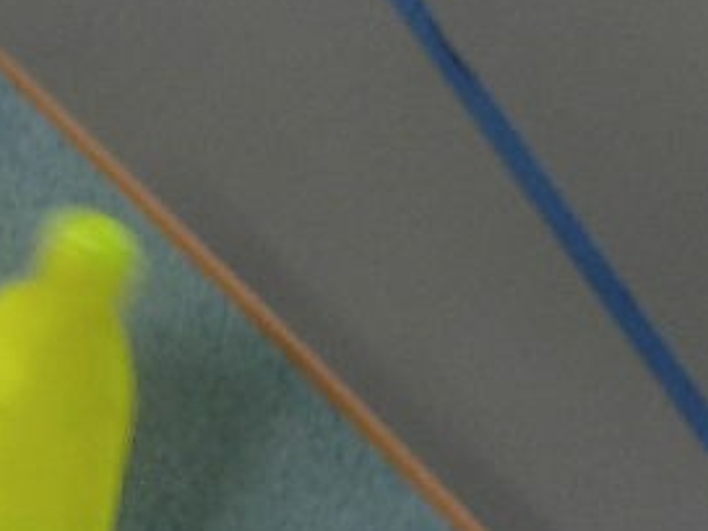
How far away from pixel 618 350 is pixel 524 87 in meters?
0.082

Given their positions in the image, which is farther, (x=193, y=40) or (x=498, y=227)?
(x=498, y=227)

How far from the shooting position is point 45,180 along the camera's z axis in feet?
0.802

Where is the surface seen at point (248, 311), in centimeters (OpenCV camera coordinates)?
(-2.3, 1.0, 26.7)

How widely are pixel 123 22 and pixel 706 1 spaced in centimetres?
19.7

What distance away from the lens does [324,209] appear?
0.331 m

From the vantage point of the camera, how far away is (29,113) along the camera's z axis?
0.790 feet

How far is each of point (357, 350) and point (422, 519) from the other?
0.059 m

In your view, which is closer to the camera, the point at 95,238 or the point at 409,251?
the point at 95,238

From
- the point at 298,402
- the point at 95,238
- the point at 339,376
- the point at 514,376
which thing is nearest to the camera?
the point at 95,238

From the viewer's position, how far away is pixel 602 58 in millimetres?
384

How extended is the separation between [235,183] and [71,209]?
3.16 inches

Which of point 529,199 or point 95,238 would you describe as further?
point 529,199

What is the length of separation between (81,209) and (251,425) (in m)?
0.061

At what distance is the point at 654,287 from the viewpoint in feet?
1.212

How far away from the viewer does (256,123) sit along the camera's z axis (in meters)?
0.329

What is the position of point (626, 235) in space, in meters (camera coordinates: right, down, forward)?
(0.080, -0.009, 0.370)

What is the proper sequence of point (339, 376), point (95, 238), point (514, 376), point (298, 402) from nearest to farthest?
point (95, 238) < point (298, 402) < point (339, 376) < point (514, 376)

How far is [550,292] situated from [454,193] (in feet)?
0.129

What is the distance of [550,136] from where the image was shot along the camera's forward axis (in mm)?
368

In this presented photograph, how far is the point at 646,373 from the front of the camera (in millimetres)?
360

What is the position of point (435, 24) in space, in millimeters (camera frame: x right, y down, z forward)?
(24, -71, 362)

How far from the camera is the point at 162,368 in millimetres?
259
